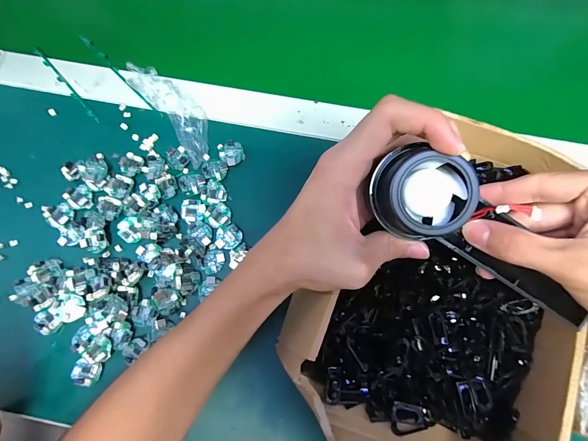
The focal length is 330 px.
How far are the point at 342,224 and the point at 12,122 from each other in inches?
14.96

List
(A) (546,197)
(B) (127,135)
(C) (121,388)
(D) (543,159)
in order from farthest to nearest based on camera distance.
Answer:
1. (B) (127,135)
2. (D) (543,159)
3. (C) (121,388)
4. (A) (546,197)

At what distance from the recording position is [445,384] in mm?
250

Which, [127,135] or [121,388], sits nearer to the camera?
[121,388]

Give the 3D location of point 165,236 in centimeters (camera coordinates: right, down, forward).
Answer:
(-11.9, 1.4, 30.3)

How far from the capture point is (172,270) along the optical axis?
0.29 metres

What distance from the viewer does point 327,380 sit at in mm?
252

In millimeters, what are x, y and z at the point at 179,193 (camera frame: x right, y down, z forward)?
(-110, -26, 315)

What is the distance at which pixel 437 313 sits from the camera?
266mm

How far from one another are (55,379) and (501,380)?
1.202ft

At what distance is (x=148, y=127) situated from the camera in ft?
1.11

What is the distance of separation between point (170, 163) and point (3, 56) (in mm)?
245

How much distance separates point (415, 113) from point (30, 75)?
1.357ft

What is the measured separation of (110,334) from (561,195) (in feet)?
1.13

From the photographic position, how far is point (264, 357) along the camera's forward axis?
11.11 inches

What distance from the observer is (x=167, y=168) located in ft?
1.06

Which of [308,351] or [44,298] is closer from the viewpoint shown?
[308,351]

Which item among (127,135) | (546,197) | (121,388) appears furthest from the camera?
(127,135)

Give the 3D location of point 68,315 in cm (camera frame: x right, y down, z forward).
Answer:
(-19.8, 8.3, 28.6)

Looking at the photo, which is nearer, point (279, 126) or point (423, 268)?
point (423, 268)

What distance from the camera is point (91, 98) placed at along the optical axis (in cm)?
35.0

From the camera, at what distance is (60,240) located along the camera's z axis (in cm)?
30.1

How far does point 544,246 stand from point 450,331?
115 millimetres
